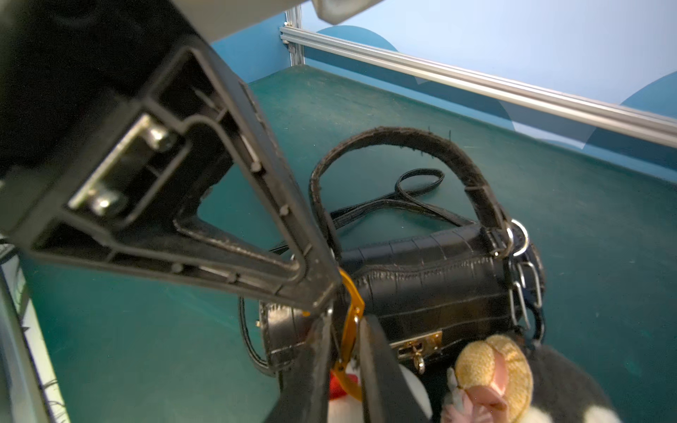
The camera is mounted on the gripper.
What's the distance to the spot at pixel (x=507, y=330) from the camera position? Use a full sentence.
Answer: Relative to the camera, the spot at pixel (x=507, y=330) sits at a depth of 6.0 inches.
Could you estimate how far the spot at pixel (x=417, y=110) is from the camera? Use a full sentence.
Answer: The distance from the camera to the spot at pixel (x=417, y=110) is 24.1 inches.
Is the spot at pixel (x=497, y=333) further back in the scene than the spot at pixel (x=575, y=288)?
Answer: No
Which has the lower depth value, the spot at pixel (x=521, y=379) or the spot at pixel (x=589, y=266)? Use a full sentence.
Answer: Comparing the spot at pixel (x=521, y=379) and the spot at pixel (x=589, y=266), the smaller distance from the camera belongs to the spot at pixel (x=521, y=379).
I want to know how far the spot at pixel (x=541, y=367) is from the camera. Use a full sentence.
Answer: In this image, the depth of the spot at pixel (x=541, y=367) is roughly 5.0 inches.
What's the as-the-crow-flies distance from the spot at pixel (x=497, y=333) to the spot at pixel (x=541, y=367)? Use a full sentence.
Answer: The distance separating the spot at pixel (x=497, y=333) and the spot at pixel (x=541, y=367) is roughly 1.1 inches.
